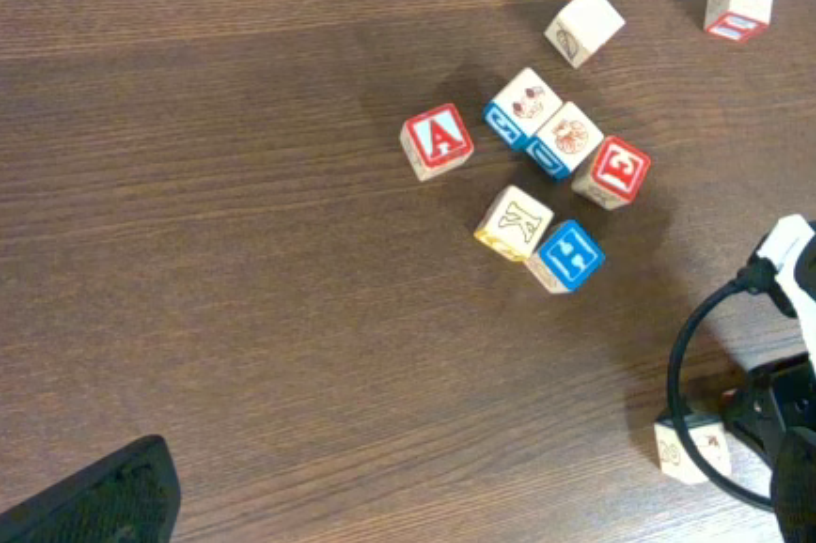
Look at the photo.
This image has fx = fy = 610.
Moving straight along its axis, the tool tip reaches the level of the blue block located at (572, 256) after nine inches.
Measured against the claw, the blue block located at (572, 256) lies right.
